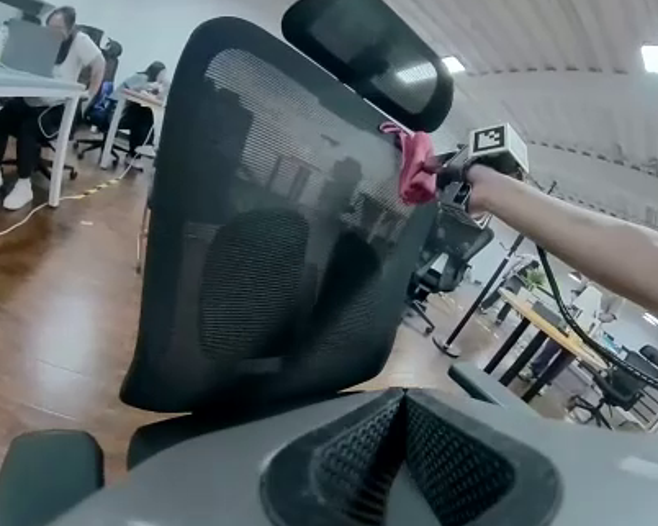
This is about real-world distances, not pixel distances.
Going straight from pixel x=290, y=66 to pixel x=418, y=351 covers 177.5 centimeters.
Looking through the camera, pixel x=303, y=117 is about 32.7 centimeters away.
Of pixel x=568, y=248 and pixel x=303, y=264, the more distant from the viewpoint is pixel x=303, y=264.
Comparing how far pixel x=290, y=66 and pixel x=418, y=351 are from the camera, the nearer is pixel x=290, y=66.
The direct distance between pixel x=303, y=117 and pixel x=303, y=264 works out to 20.6 centimeters.
